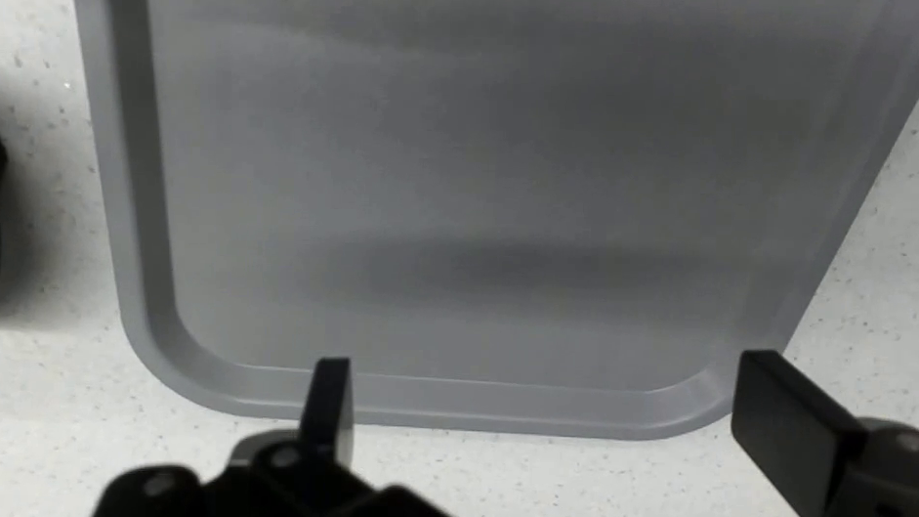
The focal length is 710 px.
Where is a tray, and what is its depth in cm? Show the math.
Location: (462, 155)
Opposite edges: (104, 199), (863, 199)
Size in pixels = 863 - 104 = 759 px
Actual size: about 30.8 cm
Depth = focal length * actual size / size in pixels = 710 * 30.8 / 759 = 28.8 cm
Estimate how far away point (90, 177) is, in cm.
29.6
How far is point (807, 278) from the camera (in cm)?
31.5
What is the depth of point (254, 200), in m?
0.300
